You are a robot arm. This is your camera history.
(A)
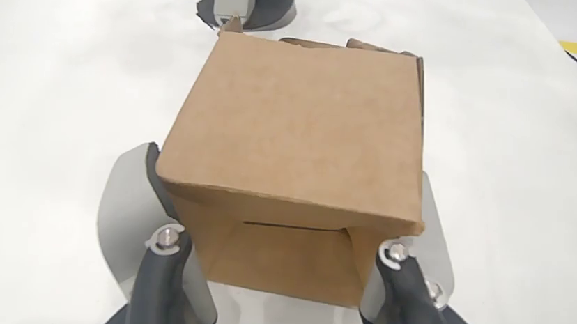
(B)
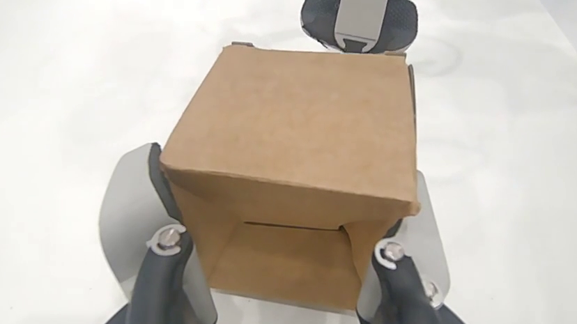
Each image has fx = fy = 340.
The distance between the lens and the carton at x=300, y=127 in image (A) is 0.11m.
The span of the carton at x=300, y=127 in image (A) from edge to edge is 0.08m.
